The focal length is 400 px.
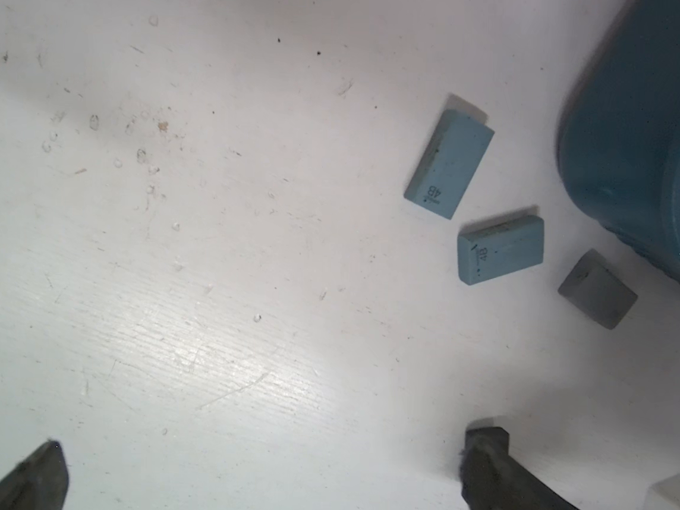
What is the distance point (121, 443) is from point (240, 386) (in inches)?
2.66

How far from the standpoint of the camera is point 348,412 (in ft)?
0.793

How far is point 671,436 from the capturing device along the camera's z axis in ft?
1.165

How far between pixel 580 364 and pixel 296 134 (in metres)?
0.236

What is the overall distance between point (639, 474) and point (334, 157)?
1.127ft

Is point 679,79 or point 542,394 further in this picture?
point 542,394

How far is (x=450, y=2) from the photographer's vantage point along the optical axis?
7.31 inches

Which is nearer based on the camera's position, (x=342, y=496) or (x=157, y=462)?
(x=157, y=462)

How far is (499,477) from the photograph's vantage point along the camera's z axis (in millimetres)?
91

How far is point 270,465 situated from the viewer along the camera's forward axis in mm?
235

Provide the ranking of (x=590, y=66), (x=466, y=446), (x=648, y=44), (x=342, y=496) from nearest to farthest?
(x=648, y=44) → (x=590, y=66) → (x=342, y=496) → (x=466, y=446)

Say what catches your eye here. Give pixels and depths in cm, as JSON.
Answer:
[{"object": "blue eraser", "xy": [499, 251], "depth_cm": 22.8}]

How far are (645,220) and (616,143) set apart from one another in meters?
0.033

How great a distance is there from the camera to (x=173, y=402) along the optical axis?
20.0 cm

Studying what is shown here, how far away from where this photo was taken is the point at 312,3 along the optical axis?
16.4cm

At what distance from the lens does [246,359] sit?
0.207m

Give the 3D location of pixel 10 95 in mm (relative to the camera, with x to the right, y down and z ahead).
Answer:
(-128, -58, 132)

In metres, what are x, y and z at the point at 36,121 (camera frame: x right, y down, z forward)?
(-0.121, -0.050, 0.139)
